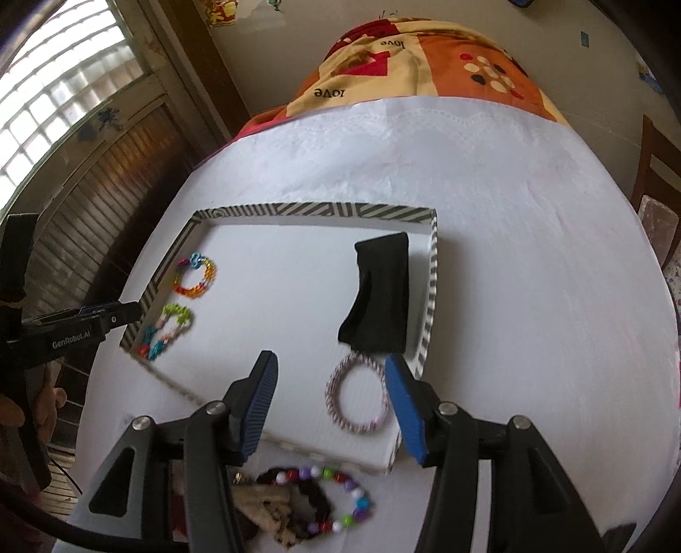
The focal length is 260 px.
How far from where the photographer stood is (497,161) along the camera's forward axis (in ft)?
0.862

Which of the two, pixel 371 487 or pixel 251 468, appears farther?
pixel 251 468

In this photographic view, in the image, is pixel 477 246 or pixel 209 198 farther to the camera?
pixel 209 198

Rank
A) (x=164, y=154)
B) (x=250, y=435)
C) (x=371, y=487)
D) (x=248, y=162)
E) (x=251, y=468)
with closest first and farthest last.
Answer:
(x=250, y=435)
(x=371, y=487)
(x=251, y=468)
(x=248, y=162)
(x=164, y=154)

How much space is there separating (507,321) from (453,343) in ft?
0.185

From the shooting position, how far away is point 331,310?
239 mm

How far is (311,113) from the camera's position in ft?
1.183

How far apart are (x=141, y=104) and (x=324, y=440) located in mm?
723

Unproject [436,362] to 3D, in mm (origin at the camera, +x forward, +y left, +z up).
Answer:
(192, -86, -57)

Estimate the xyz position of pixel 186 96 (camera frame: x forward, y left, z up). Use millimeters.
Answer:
(480, 388, 529)

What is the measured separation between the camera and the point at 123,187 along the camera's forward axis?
40.7 centimetres

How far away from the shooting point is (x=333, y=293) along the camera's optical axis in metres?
0.248

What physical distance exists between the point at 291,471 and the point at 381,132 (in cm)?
40.1

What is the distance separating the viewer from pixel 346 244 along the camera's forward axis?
27.5cm

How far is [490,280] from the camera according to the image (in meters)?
0.212

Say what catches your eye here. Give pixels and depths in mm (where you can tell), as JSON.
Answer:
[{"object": "beaded bracelet", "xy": [336, 498]}, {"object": "shallow striped tray", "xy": [430, 306], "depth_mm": 184}]

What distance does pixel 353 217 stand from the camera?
0.270m

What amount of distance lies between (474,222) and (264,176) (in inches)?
12.10
